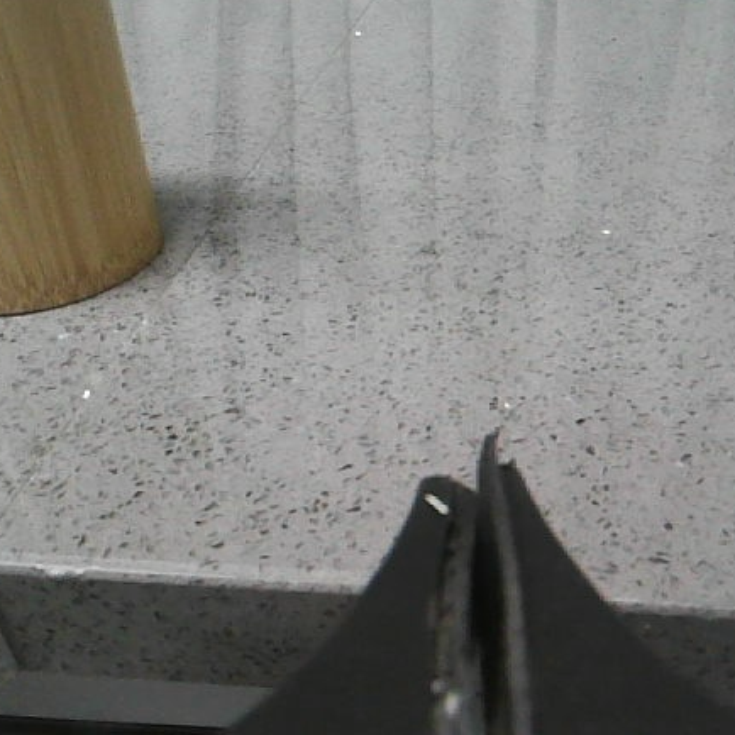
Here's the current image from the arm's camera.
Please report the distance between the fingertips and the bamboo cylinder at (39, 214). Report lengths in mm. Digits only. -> 196
